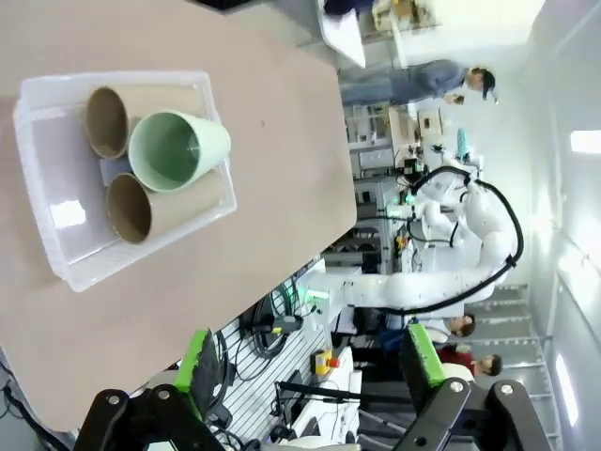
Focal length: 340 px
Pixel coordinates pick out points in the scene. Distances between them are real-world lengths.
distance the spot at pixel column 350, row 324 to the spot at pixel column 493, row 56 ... 358.2 cm
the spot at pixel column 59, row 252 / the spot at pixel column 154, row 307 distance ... 18.7 cm
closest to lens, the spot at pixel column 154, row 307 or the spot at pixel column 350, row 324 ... the spot at pixel column 154, row 307
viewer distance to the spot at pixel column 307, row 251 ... 88.0 cm
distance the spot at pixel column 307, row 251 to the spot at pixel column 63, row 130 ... 65.6 cm
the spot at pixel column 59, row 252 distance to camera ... 28.3 cm
